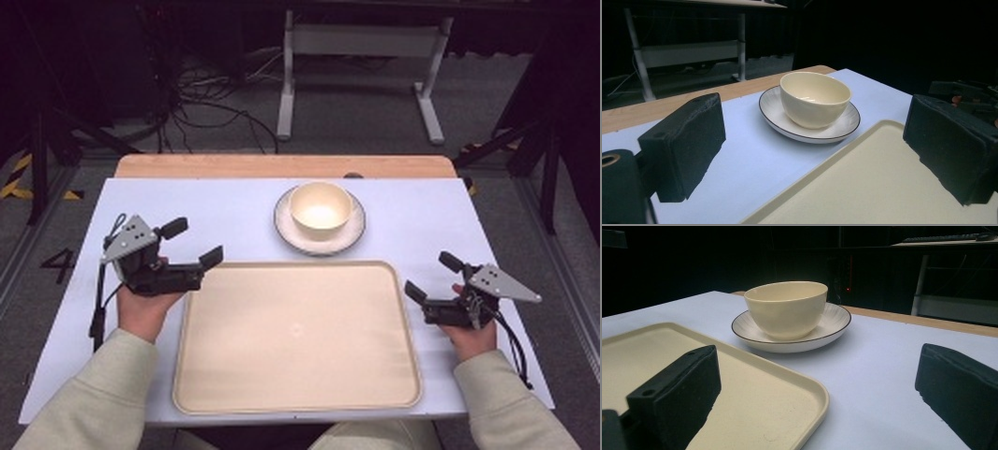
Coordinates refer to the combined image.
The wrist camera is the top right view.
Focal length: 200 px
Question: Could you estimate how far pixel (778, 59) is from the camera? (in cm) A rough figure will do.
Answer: The depth is 281cm.

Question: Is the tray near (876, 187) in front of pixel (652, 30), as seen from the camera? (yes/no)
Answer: yes

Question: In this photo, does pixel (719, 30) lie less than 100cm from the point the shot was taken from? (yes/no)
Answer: no

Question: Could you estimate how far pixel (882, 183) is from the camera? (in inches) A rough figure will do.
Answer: I'd say 11in.

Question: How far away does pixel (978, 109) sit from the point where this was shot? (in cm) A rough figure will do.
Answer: It's about 30cm away.

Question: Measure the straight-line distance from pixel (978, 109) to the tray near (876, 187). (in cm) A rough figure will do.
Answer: It comes to 20cm.

